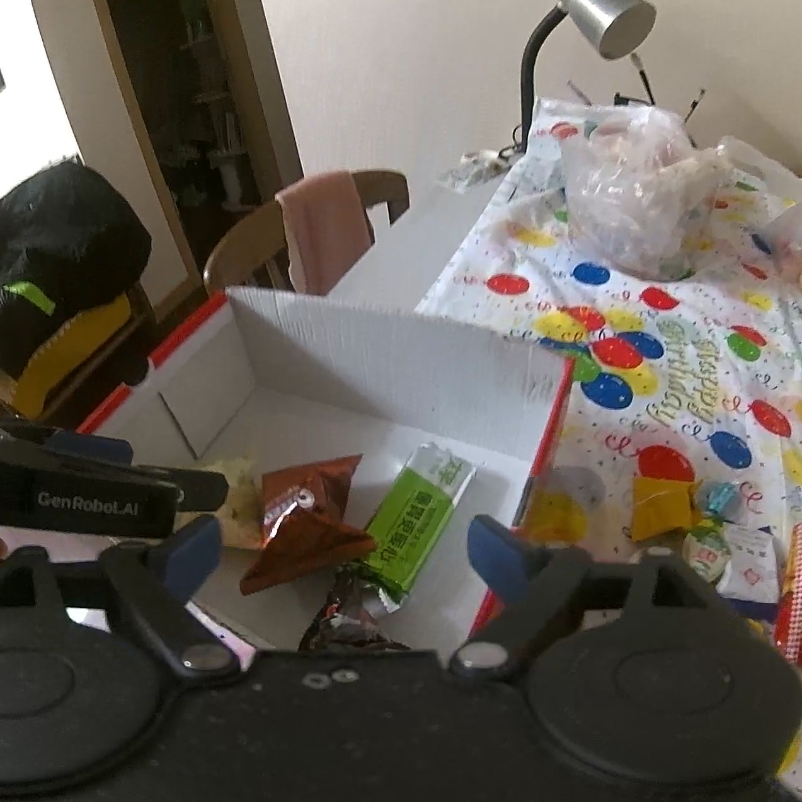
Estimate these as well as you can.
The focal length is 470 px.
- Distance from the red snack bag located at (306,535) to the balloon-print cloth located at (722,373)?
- 0.406 m
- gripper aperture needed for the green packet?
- 0.043 m
